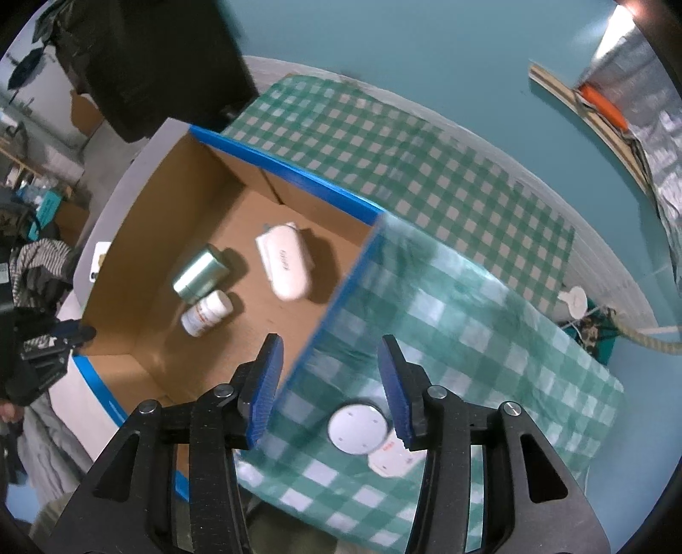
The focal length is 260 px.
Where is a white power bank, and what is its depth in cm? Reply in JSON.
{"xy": [287, 262], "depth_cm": 23.6}
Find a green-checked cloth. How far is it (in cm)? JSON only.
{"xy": [479, 341], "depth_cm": 25.6}
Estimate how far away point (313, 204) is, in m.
0.24
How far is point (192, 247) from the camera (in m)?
0.31
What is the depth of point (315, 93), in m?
0.74
